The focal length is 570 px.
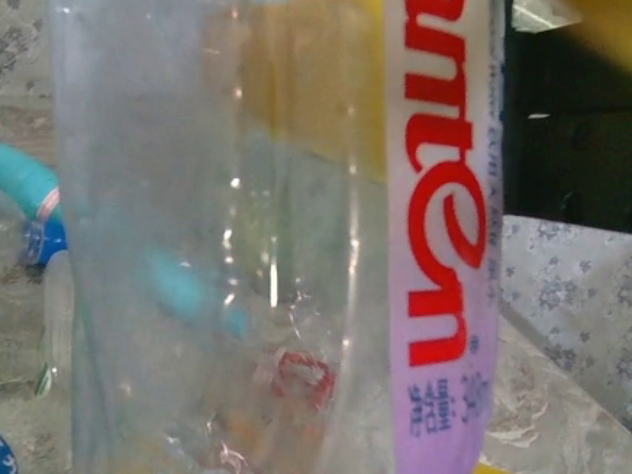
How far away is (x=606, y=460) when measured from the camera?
21.74 inches

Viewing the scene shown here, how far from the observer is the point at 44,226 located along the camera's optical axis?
0.377 metres

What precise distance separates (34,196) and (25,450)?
184 millimetres

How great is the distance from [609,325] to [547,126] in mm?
630

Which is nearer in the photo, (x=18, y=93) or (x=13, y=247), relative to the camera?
(x=13, y=247)

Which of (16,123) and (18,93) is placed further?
(18,93)

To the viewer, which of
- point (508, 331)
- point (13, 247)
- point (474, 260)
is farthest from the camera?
point (508, 331)

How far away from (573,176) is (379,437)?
0.294 feet

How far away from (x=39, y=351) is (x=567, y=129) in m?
0.324

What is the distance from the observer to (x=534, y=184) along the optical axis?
14.2 cm

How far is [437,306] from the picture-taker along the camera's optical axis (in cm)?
6.9

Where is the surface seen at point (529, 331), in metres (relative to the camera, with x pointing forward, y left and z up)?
(0.741, -0.272, -0.121)

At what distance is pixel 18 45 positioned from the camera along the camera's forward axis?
1.751 ft

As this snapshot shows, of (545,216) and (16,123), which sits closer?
(545,216)

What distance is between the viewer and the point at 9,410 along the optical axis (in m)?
0.302

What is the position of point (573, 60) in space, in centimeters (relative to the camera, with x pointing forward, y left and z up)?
(13.4, -5.7, 3.9)

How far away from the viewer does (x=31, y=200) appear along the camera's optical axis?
394 millimetres

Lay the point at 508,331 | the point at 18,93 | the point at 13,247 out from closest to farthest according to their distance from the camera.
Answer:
the point at 13,247 < the point at 18,93 < the point at 508,331

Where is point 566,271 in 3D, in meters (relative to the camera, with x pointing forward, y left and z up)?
(0.704, -0.299, -0.043)

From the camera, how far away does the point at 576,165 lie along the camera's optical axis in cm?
13.1

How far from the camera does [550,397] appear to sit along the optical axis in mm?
587

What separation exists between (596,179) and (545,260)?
63.1 centimetres
